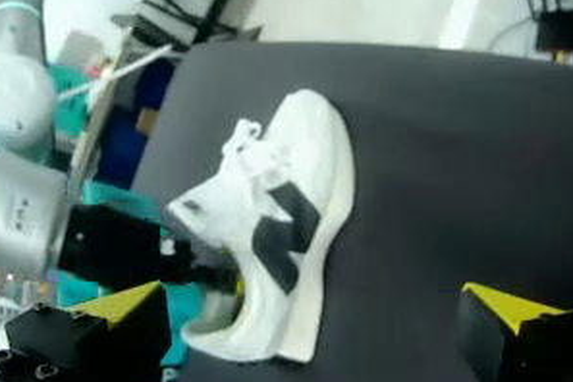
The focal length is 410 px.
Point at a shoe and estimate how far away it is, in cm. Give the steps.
Pixel: (272, 205)
Opposite edges: (173, 200), (332, 242)
Size in pixels = √((332 - 173)² + (242 - 200)²) = 164 px
Actual size ≈ 15.3 cm
Depth = focal length × actual size / size in pixels = 410 × 15.3 / 164 = 38.2 cm
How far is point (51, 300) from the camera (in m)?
2.265
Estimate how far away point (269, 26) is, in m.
2.556
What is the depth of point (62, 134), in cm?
250.3
